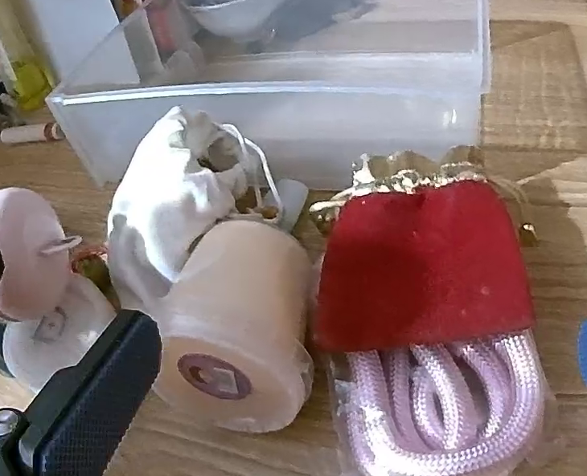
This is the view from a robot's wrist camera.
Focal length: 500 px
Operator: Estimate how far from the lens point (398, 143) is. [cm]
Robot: Somewhere near 23.0 cm.
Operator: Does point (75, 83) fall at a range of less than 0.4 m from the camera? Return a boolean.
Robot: true
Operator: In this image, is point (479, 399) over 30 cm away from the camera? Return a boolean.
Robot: false
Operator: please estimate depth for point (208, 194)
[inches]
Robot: That's 8.1 in.
